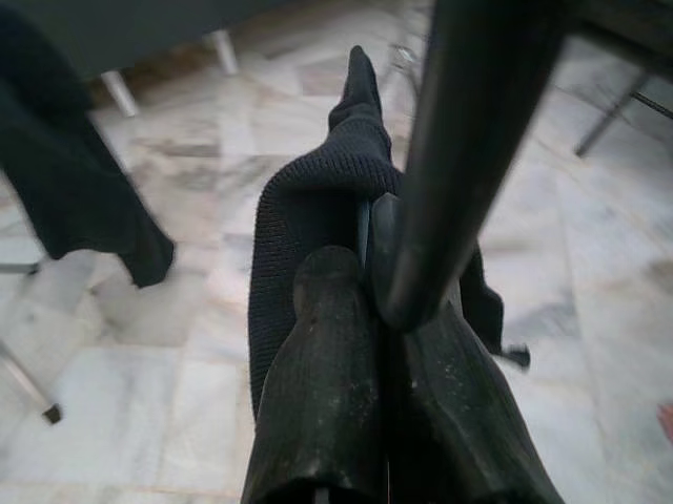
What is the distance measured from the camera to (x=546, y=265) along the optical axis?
95.2cm

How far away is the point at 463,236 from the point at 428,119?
2.1 cm

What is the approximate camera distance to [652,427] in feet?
2.466

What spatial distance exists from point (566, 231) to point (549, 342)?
288 mm

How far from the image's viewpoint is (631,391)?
79.3cm

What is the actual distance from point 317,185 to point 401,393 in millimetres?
63

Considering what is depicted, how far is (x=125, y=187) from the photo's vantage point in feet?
2.425

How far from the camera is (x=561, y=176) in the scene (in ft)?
3.570

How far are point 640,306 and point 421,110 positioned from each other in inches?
40.64

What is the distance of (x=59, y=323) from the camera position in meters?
0.981

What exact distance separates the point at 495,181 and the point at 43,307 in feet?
3.962

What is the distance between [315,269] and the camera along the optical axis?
8.5 cm

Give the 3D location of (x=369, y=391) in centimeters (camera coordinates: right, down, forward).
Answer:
(0.4, 2.0, 6.1)

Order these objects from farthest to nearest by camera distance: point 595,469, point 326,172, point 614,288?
point 614,288, point 595,469, point 326,172

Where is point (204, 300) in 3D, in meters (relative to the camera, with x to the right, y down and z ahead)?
(-0.308, 0.106, 0.976)

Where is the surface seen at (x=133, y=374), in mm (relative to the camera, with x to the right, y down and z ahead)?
(-433, 252, 889)

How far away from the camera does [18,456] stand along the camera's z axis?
819 mm

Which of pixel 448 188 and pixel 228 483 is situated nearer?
pixel 448 188

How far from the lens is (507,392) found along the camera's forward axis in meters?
0.064

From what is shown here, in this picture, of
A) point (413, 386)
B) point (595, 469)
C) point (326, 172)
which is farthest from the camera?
point (595, 469)

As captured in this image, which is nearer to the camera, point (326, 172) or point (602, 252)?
point (326, 172)

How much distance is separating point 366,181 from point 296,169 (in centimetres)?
2.0

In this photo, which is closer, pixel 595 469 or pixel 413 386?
pixel 413 386
